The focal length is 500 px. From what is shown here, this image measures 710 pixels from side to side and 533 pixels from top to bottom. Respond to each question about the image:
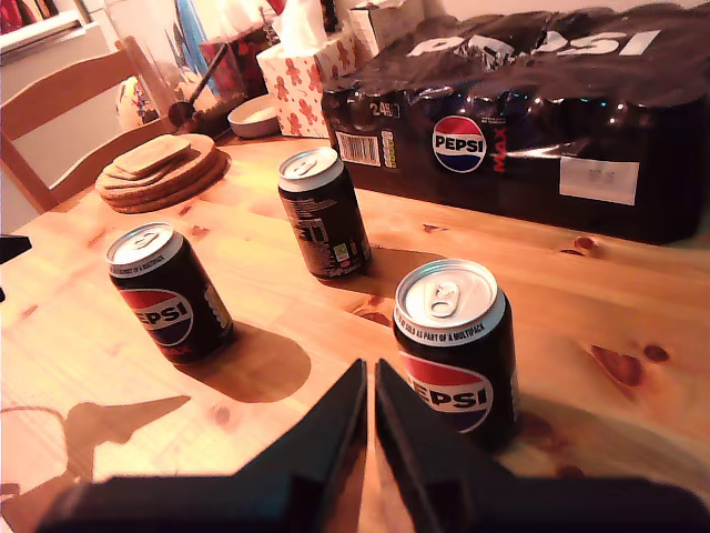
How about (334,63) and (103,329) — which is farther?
(334,63)

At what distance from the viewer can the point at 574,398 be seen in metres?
0.327

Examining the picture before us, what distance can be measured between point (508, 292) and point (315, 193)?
7.10 inches

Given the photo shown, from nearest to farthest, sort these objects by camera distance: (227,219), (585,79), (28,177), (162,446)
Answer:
(162,446)
(585,79)
(227,219)
(28,177)

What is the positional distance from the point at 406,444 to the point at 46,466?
1.351 ft

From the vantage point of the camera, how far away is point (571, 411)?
321mm

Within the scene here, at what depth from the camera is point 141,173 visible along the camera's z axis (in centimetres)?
70.3

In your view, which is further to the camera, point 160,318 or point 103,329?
point 103,329

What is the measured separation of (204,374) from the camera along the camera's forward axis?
1.400 feet

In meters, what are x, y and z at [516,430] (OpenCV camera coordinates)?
(0.096, 0.101, 0.316)

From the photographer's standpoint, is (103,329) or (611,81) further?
(103,329)

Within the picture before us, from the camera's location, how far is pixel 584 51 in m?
0.466

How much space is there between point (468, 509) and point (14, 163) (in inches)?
35.73

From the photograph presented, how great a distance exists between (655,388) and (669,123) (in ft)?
0.614

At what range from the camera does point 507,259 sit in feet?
1.471

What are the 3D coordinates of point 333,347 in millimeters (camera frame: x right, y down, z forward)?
(-24, 64, 416)

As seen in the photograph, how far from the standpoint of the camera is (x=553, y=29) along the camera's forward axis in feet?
1.735

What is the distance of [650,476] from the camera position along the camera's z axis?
0.279 metres

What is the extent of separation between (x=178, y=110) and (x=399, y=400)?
0.845m

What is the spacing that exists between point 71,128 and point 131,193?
104.4 cm

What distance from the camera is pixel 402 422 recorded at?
95 mm

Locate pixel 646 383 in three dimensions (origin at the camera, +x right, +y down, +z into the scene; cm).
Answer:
(18.1, 7.3, 32.3)

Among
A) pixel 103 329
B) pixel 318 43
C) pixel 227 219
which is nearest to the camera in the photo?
pixel 103 329
